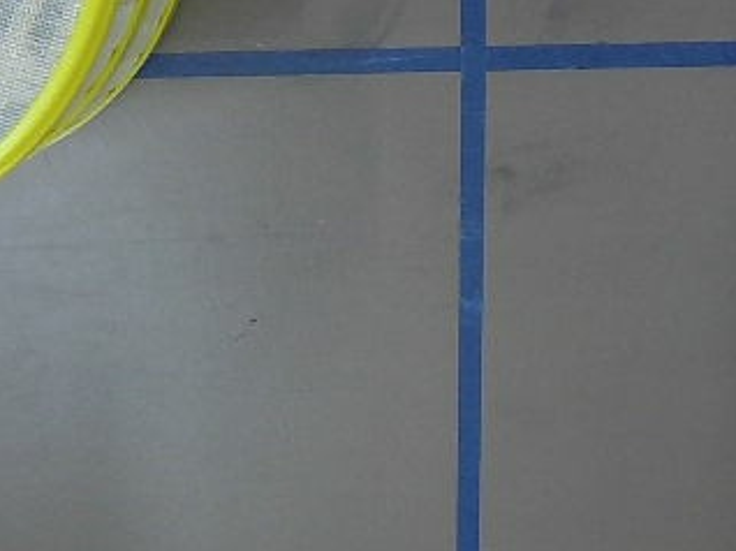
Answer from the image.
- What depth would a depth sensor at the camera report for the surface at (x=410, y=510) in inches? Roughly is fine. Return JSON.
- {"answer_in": 19}
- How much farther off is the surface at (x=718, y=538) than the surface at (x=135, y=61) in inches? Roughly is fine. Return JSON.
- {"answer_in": 4}
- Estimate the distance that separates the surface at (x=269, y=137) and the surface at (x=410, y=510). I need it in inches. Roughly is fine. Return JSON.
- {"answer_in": 7}
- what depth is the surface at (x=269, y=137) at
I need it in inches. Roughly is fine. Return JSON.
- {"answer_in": 17}
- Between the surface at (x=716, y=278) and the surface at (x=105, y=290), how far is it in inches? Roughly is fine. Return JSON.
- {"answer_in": 10}
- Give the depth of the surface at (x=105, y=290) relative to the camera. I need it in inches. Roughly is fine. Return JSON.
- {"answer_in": 18}
